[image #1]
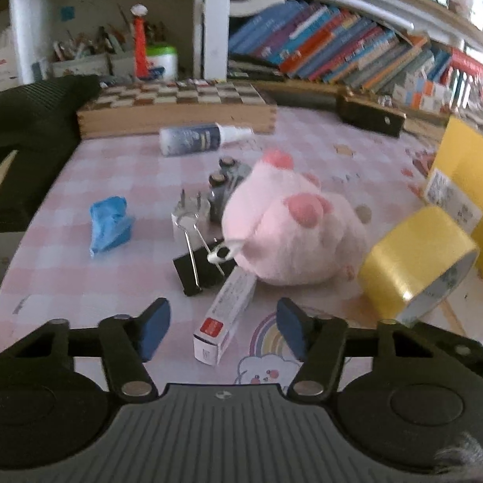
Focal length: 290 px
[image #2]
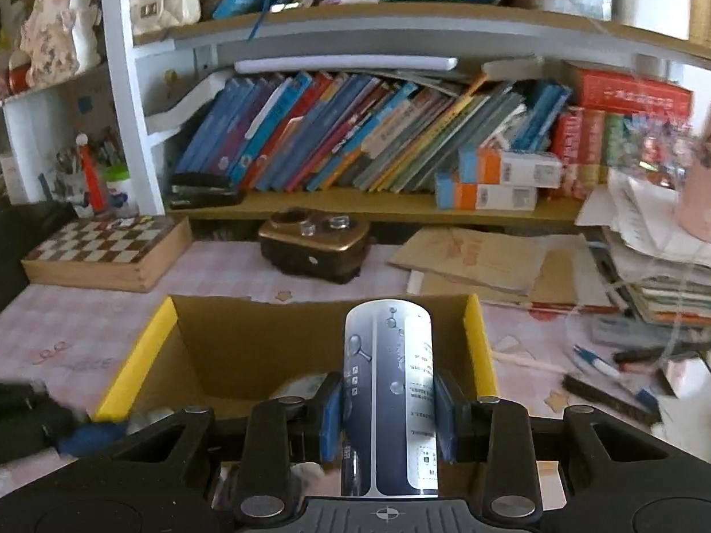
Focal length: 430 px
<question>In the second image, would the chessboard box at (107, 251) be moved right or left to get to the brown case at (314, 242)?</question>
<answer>Right.</answer>
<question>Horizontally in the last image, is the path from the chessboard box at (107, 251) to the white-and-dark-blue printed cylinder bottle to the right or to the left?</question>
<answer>Right.</answer>
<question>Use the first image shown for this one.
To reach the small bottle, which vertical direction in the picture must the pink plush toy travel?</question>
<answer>Up.</answer>
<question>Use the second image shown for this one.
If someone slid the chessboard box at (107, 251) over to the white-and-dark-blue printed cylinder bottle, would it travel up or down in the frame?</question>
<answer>Down.</answer>
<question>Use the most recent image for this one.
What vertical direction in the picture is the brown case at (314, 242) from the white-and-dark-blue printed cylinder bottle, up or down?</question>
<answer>Up.</answer>
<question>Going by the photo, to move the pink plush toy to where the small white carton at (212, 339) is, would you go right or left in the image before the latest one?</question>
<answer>Left.</answer>
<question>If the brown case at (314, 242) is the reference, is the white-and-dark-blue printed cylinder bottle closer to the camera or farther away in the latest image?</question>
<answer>Closer.</answer>
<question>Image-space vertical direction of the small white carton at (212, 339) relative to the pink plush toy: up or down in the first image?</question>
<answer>Down.</answer>
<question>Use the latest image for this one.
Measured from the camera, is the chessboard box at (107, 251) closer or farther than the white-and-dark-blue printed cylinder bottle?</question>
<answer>Farther.</answer>
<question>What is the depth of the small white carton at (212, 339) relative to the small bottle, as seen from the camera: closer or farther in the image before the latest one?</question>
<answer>Closer.</answer>
